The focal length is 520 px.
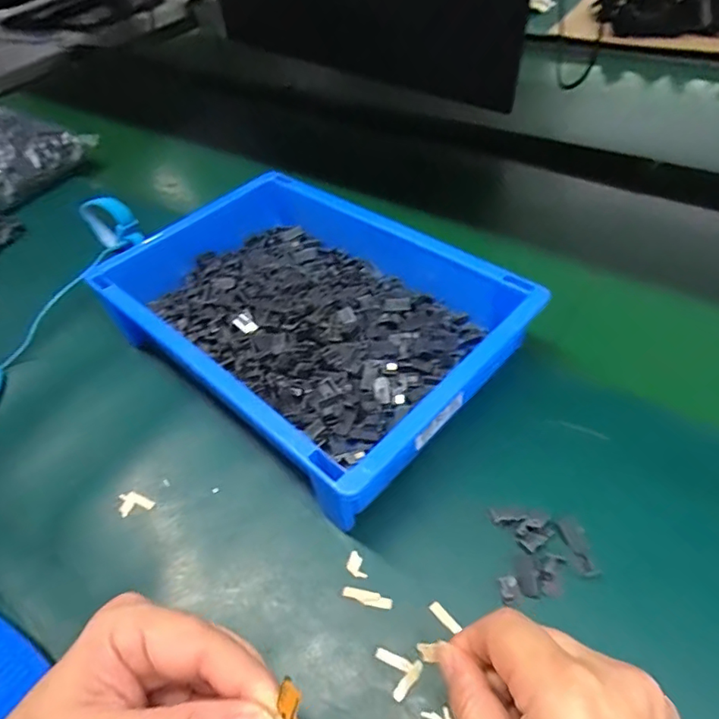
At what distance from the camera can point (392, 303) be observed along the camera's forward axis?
0.43m

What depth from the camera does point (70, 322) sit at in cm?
48.4

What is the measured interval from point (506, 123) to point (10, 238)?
1.977ft

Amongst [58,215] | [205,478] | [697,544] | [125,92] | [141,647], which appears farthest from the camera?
[125,92]

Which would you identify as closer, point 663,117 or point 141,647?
point 141,647

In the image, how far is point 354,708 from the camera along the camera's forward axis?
0.892 ft

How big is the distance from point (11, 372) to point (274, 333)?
24.9 centimetres

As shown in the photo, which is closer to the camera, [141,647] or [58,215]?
[141,647]

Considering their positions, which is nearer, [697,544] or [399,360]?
[697,544]

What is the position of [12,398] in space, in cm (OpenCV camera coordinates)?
(-29.3, 3.3, 43.8)

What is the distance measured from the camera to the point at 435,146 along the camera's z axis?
26.94 inches

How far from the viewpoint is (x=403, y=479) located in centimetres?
34.1

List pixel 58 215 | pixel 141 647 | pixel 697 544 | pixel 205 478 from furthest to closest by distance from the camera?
pixel 58 215
pixel 205 478
pixel 697 544
pixel 141 647

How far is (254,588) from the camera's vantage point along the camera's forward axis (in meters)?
0.32

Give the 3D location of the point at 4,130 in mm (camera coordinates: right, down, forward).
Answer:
(-454, -292, 662)

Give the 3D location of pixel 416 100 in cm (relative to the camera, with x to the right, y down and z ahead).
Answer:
(7.4, -33.3, 66.6)

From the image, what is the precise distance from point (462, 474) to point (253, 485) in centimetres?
14.4

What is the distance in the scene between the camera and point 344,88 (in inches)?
28.79

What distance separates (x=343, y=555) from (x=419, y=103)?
57.4 centimetres

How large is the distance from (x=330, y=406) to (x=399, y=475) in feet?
0.21

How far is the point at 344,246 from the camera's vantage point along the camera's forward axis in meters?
0.49

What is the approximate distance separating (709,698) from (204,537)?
0.30 metres

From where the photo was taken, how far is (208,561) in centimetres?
33.3
